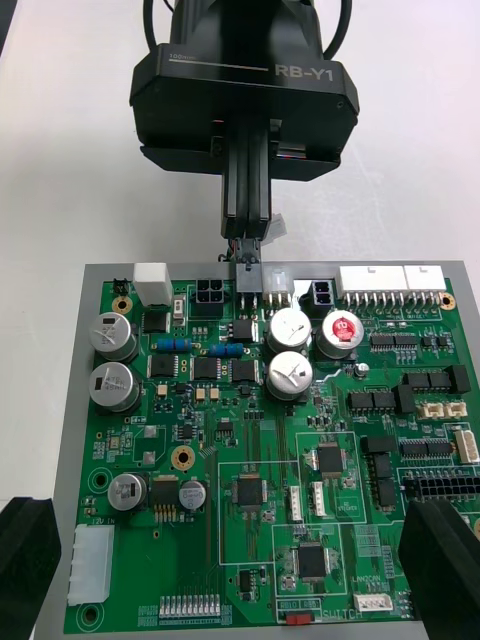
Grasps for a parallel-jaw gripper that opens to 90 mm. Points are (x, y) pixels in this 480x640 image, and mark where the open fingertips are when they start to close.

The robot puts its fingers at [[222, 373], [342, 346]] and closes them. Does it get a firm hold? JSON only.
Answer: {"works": false, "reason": "blocked"}

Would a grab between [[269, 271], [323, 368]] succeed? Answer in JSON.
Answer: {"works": false, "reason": "slips"}

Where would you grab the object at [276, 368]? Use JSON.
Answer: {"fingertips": [[247, 300], [326, 426]]}

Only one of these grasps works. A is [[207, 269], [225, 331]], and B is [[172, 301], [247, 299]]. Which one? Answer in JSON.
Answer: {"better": "A", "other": "blocked"}

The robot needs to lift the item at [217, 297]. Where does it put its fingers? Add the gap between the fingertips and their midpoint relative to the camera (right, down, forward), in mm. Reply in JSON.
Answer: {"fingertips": [[206, 351], [208, 255]], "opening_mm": 50, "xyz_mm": [-13, -10, 184]}

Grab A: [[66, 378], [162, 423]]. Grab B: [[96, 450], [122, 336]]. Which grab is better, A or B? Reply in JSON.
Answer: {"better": "A", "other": "blocked"}

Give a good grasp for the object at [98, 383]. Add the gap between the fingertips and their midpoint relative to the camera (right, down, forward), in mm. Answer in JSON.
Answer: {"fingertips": [[43, 407], [191, 372]], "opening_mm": 62, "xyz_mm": [-49, 29, 166]}

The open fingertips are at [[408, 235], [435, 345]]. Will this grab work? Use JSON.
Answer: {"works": true}

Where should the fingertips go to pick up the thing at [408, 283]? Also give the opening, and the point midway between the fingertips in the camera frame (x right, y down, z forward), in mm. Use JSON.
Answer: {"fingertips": [[386, 329], [389, 251]], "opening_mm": 44, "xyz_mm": [75, -16, 190]}

